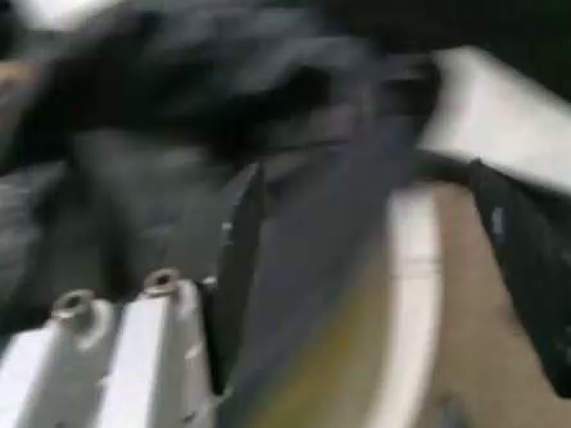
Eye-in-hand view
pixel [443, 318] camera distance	54.4 cm.
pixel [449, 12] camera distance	40.4 cm.
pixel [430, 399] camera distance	51.2 cm.
